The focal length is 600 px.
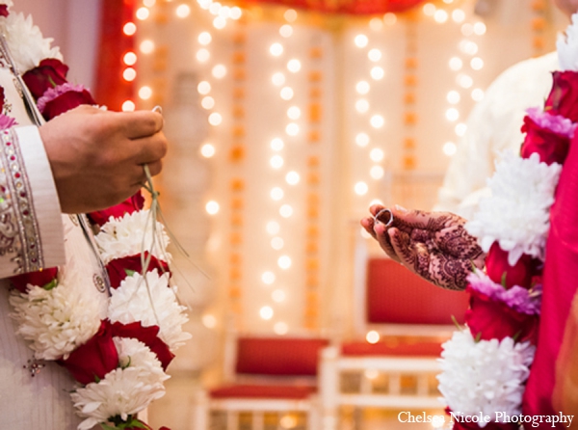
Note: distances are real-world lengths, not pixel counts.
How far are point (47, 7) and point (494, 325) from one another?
1.99m

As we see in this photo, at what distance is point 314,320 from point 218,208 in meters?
1.02

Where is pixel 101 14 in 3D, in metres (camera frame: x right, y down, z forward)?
(-0.87, -0.93, 2.77)

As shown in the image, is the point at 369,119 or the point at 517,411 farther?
the point at 369,119

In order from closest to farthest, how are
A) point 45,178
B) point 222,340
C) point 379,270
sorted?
point 45,178 < point 379,270 < point 222,340

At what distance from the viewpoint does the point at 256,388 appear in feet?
9.75

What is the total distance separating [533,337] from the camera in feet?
2.28

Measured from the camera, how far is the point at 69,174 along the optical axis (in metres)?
0.61

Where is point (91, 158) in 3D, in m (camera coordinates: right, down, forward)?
(-0.20, -0.06, 0.60)

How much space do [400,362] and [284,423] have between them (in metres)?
1.33

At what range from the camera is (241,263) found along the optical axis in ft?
13.7

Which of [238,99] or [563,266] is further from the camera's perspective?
[238,99]

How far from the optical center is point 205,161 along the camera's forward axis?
3.57 m

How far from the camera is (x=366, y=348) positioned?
2.87 meters

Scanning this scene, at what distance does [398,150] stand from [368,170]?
0.24 metres

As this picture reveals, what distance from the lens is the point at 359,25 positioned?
4.17 m

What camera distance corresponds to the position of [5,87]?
0.76 metres

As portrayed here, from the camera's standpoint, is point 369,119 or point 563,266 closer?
point 563,266

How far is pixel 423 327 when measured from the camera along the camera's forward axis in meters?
3.24

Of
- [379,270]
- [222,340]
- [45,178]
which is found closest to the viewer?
[45,178]

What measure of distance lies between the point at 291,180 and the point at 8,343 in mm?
3526

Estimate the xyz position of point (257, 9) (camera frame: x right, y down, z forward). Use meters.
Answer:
(-0.22, -1.44, 4.18)

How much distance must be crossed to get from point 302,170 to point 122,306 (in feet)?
11.2
